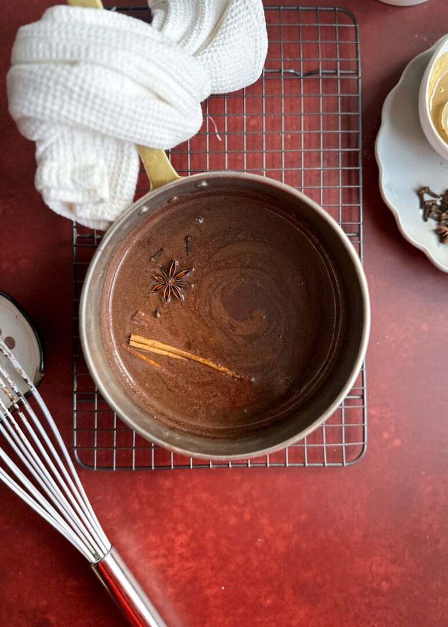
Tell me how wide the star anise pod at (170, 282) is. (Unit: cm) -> 2.9 centimeters
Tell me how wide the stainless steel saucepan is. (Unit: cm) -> 18.3 centimeters
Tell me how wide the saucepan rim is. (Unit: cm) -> 17.6 centimeters
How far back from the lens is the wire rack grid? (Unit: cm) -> 55.0 centimeters
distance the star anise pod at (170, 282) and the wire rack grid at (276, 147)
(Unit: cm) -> 13.1 centimeters
